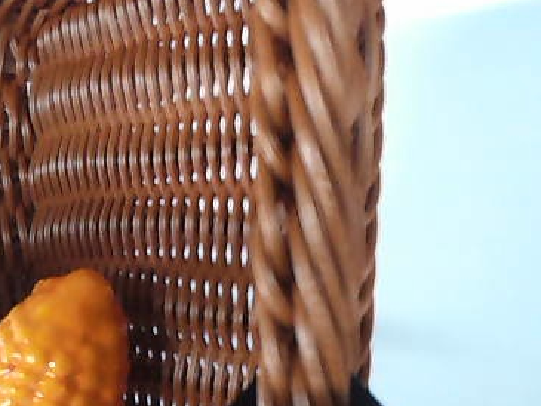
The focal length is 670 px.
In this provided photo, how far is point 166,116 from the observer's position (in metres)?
0.21

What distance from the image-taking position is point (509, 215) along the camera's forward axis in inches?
12.19

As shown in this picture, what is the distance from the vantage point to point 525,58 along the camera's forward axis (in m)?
0.33

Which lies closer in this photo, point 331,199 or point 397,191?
point 331,199

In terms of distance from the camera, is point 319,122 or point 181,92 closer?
point 319,122

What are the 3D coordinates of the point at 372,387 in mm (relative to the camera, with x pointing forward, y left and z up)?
(317, -50, -90)

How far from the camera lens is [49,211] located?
0.24 m

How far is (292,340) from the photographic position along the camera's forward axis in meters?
0.10

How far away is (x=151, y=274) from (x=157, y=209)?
2.0cm

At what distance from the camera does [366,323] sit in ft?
0.40

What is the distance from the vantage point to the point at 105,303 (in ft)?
0.66

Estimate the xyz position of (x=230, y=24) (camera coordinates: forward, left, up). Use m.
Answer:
(0.200, 0.011, 0.052)

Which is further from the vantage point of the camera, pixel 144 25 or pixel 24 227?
pixel 24 227

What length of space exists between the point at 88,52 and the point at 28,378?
11.2cm

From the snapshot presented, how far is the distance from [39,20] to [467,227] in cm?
20.6

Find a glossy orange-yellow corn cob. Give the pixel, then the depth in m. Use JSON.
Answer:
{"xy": [34, 405], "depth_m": 0.183}

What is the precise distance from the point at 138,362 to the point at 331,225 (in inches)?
5.16

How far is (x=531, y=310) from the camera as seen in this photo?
0.29m
